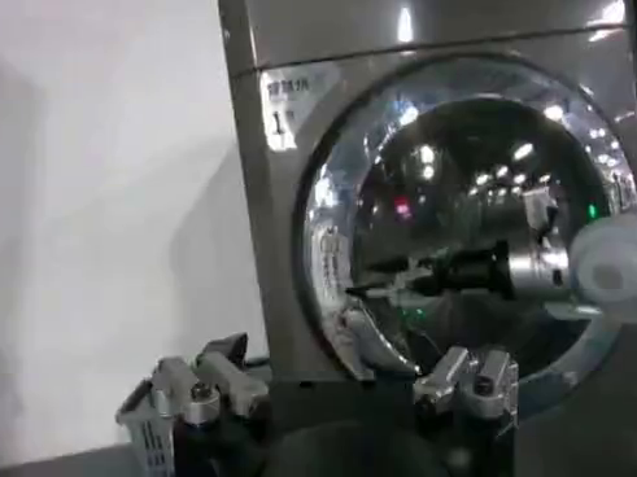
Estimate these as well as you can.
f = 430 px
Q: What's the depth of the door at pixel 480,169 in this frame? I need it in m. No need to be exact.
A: 0.7 m.
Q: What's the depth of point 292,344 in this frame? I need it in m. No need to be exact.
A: 0.7 m.
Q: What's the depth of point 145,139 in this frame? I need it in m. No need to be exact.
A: 1.3 m.
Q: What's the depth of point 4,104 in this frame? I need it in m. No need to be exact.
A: 1.3 m.
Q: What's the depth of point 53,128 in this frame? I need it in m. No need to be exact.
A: 1.3 m.
